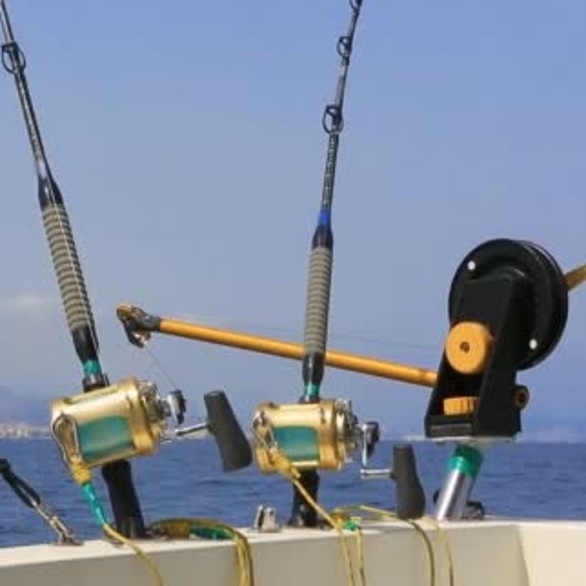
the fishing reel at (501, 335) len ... 0.3 metres
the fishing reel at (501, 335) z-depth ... 3.5 metres
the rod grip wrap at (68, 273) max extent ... 0.2 metres
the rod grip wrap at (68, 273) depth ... 3.0 metres
